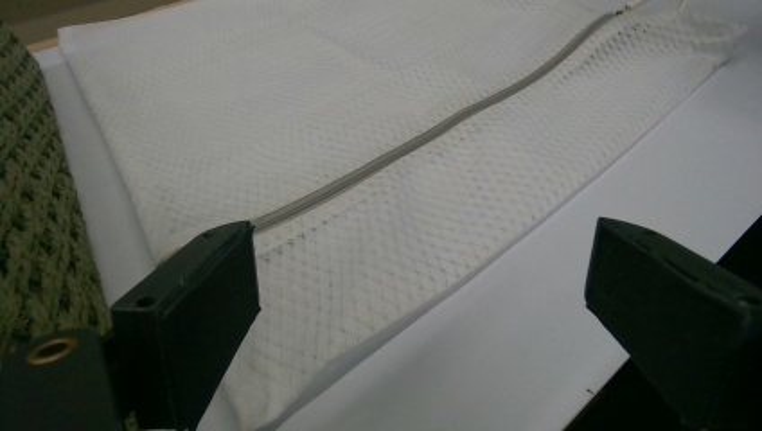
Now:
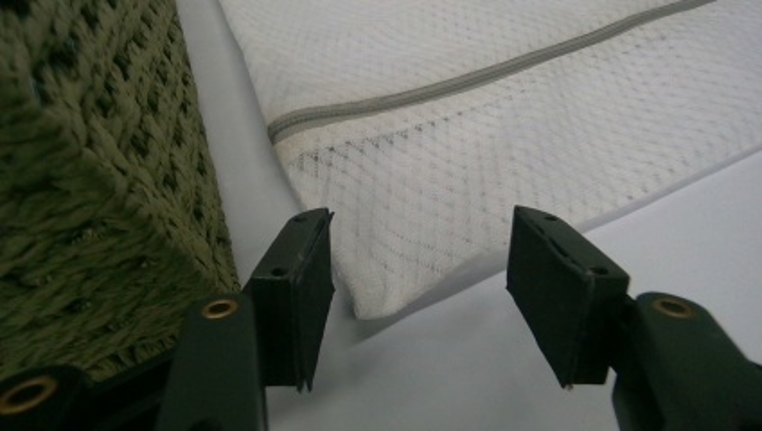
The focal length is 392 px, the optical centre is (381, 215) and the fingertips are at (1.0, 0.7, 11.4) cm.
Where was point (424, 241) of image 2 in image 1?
[298, 346]
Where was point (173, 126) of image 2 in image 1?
[59, 295]
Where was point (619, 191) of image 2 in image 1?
[448, 272]
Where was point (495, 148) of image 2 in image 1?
[354, 250]
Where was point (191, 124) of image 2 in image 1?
[80, 281]
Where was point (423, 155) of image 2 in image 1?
[295, 266]
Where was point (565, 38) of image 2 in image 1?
[407, 139]
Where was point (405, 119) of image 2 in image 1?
[278, 236]
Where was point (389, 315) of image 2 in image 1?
[271, 421]
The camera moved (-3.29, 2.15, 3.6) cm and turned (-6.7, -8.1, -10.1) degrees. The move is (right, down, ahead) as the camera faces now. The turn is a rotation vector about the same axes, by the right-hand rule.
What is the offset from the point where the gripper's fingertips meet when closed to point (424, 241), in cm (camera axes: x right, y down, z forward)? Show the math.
In image 1: (298, 346)
Lens distortion: small
Corrected for the turn = (298, 346) rotated by (6.7, 8.1, 10.1) degrees = (339, 284)
Disparity in x = 339 - 424 = -85 px
Pixels from centre = 339 - 381 = -42 px
Depth = (focal length · move right - pixels from centre · move ahead) / disparity = (392 · (-3.29) - (-42) · 3.6) / (-85) = (-1289.68 - (-151.2)) / (-85) = -1138.48 / (-85) = 13.4 cm
Right of the camera = (x - centre x) · depth / focal length = (424 - 381) · 13.4 / 392 = 1.5 cm
Down from the camera = (y - centre y) · depth / focal length = (241 - 215) · 13.4 / 392 = 0.9 cm
Offset = (right, down, depth) - fingertips = (1.5, 0.9, 13.4) - (1.0, 0.7, 11.4) = (0.5, 0.2, 2.0) cm
Between the fingers? no
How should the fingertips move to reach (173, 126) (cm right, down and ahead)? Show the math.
In image 1: (59, 295)
Lens distortion: small
Corrected for the turn = (59, 295) rotated by (6.7, 8.1, 10.1) degrees = (141, 196)
Disparity in y = 196 - 126 = 70 px
Pixels from centre = 196 - 215 = -19 px
Depth = (focal length · move down - pixels from centre · move ahead) / disparity = (392 · 2.15 - (-19) · 3.6) / 70 = (842.8 - (-68.4)) / 70 = 911.2 / 70 = 13.0 cm
Right of the camera = (x - centre x) · depth / focal length = (173 - 381) · 13.0 / 392 = -6.9 cm
Down from the camera = (y - centre y) · depth / focal length = (126 - 215) · 13.0 / 392 = -3.0 cm
Offset = (right, down, depth) - fingertips = (-6.9, -3.0, 13.0) - (1.0, 0.7, 11.4) = (-7.9, -3.7, 1.6) cm
Between the fingers? no
